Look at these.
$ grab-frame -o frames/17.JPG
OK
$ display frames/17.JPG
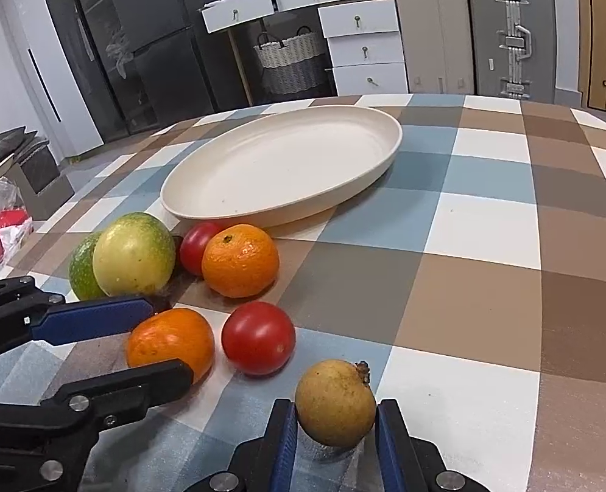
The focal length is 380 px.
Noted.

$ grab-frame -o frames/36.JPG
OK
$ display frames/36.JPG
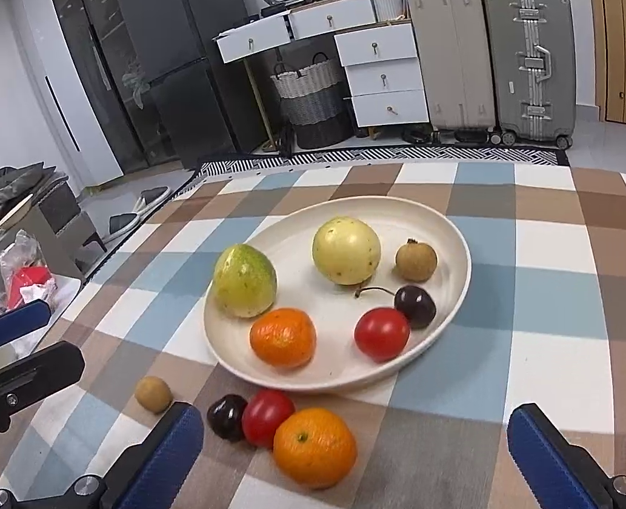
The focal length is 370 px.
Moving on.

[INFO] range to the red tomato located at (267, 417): 19 centimetres
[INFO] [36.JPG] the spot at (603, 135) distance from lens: 144 centimetres
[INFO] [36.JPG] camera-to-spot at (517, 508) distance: 13 centimetres
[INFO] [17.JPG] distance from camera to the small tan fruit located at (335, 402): 11 centimetres
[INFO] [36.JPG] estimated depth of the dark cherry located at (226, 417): 21 centimetres
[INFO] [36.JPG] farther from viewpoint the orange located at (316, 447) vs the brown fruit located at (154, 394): The brown fruit
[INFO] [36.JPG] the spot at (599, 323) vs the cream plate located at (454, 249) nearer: The spot at (599, 323)
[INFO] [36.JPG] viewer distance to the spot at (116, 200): 263 centimetres
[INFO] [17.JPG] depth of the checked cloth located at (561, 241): 19 centimetres
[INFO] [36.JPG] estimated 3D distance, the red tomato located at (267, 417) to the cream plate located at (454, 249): 18 centimetres
